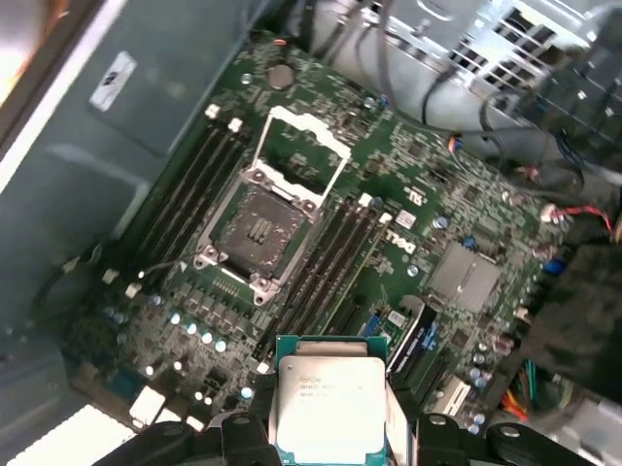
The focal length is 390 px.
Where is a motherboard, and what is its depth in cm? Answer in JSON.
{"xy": [301, 214], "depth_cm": 30.4}
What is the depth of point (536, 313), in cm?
30.3
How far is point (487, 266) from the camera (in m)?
0.30
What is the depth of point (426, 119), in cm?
31.8
